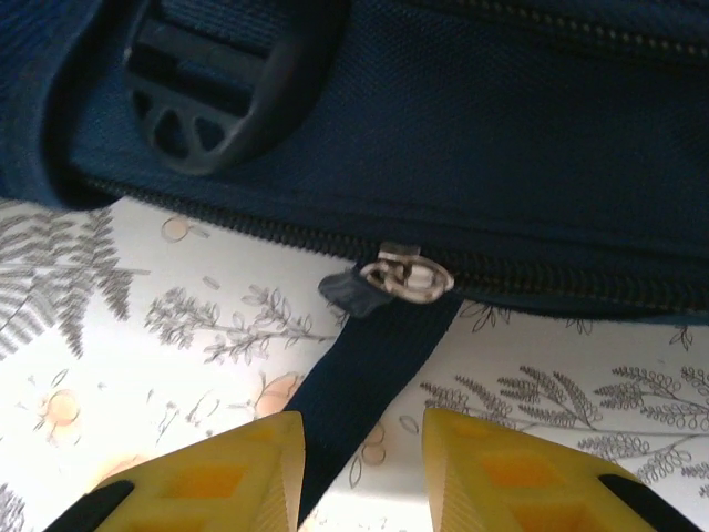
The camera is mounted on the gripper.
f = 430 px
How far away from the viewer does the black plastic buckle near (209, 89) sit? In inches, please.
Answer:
~3.1 in
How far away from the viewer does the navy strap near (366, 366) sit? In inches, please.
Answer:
~4.8 in
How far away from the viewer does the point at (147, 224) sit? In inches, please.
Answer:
~5.5 in
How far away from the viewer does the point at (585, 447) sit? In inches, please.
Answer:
~4.7 in
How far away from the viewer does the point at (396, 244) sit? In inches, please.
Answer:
~3.3 in
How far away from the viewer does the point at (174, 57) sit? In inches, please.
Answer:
~3.0 in
